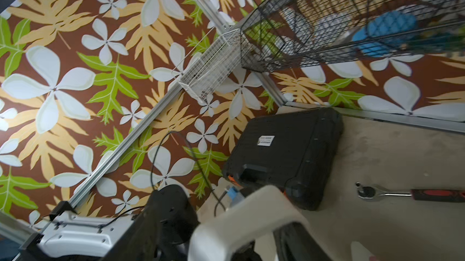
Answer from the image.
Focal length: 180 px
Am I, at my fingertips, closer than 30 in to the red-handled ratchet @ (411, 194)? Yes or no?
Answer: yes
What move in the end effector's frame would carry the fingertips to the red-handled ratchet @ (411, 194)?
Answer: right: 14.2 in, down: 7.4 in, forward: 6.9 in
